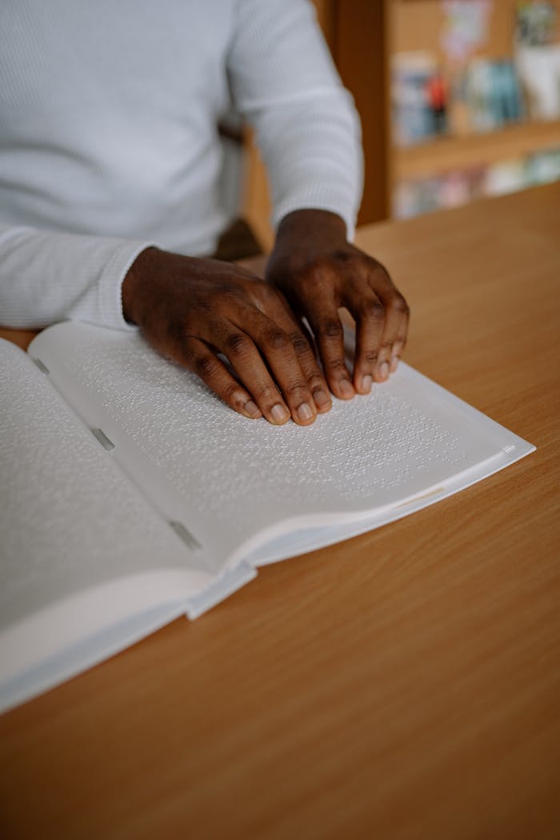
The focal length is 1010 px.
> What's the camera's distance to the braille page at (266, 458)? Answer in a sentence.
Relative to the camera, the braille page at (266, 458) sits at a depth of 66.4 cm.
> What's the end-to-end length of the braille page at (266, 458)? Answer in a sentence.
Judging from the image, the braille page at (266, 458) is about 34.1 cm long.
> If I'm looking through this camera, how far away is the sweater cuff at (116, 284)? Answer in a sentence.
The camera's distance to the sweater cuff at (116, 284) comes out to 80.5 cm.
